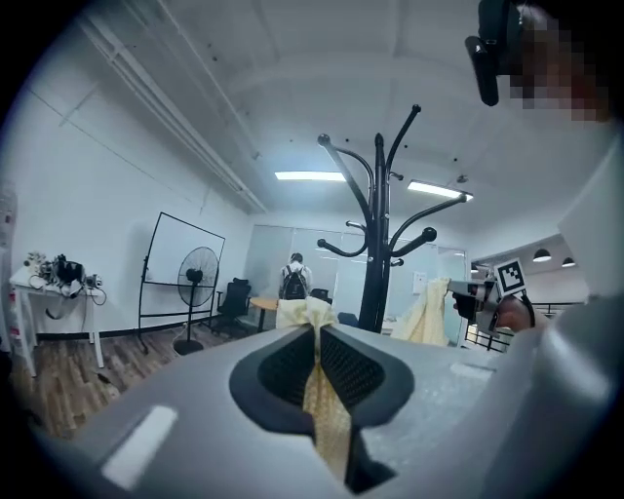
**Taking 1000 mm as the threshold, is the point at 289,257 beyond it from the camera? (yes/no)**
yes

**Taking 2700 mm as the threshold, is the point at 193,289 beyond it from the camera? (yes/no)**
no

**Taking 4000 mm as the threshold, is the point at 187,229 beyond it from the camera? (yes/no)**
no

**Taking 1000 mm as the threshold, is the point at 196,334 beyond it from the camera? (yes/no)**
yes

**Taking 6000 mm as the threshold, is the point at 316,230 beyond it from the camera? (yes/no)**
no

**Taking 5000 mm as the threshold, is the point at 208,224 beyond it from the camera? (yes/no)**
no

